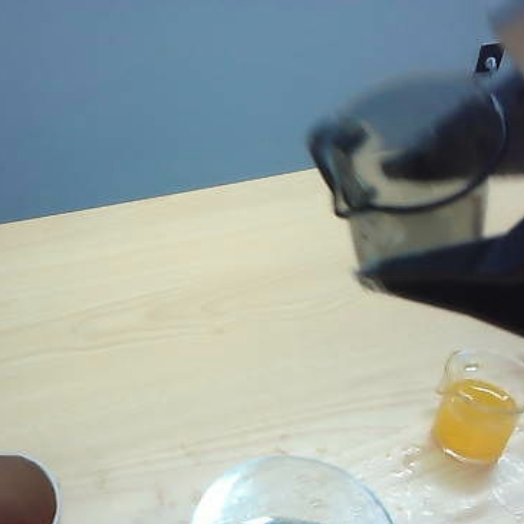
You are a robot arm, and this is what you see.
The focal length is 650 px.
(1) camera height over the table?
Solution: 380 millimeters.
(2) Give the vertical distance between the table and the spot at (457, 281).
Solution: 245 millimeters.
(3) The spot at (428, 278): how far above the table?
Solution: 242 millimeters.
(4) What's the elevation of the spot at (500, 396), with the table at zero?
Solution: 41 millimeters.
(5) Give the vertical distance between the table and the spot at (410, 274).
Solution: 240 millimeters.
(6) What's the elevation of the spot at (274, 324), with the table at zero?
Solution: 0 millimeters.
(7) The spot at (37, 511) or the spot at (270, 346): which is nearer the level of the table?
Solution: The spot at (270, 346).
